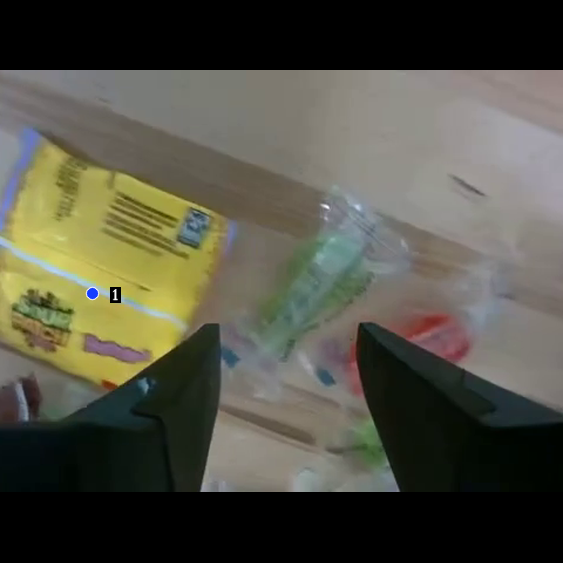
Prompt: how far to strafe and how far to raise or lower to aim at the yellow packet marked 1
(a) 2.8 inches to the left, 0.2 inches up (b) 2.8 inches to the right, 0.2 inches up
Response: a

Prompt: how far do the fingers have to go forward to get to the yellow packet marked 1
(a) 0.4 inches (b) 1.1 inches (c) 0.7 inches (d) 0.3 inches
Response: b

